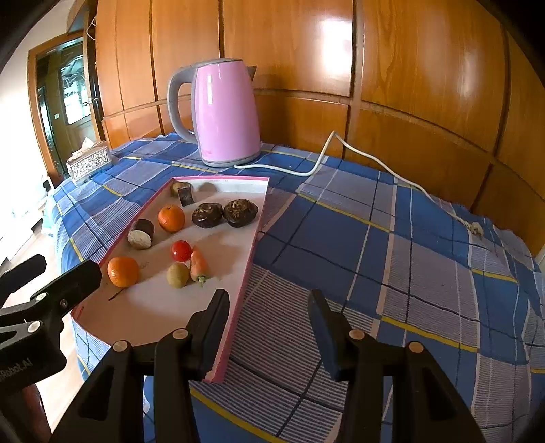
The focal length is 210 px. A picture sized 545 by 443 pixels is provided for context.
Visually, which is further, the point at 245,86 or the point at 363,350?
the point at 245,86

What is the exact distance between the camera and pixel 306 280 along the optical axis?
226 mm

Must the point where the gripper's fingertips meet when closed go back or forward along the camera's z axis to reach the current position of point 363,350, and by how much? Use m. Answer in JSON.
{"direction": "back", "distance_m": 0.065}

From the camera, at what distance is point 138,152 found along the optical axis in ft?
1.991

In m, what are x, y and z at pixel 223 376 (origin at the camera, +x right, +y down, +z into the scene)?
(-0.036, 0.114, 0.144)

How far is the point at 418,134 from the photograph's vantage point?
33.9 centimetres

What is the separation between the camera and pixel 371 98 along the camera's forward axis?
348mm

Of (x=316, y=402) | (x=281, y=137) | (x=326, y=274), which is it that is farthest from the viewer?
(x=281, y=137)

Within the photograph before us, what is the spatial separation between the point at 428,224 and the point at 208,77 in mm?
497

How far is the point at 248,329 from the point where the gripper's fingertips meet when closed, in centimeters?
7.4

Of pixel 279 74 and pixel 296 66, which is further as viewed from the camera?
pixel 279 74

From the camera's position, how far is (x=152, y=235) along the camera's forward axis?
0.839ft

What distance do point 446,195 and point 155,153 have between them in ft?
2.774

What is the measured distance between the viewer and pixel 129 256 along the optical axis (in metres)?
0.243

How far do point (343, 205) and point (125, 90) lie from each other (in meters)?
1.155

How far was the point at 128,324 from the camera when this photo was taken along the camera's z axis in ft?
0.564

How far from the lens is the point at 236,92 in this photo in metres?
0.337

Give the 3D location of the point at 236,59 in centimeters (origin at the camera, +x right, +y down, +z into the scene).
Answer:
(-6.2, -35.0, 29.7)

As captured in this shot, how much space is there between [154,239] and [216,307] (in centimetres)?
22.3

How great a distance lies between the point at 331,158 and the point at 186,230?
1.194 ft

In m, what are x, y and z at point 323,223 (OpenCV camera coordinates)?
(0.080, -0.021, 0.296)

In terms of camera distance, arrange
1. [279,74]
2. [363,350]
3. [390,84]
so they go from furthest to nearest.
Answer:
[279,74] → [390,84] → [363,350]

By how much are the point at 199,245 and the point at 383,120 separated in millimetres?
459

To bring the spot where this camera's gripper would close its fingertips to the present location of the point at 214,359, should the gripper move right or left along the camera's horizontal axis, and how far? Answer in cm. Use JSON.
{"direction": "left", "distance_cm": 2.3}

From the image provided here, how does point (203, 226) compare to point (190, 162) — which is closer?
point (203, 226)

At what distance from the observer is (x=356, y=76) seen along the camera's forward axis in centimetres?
33.3

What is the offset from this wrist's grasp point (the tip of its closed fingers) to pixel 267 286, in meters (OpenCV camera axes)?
(-0.002, 0.015, 0.089)
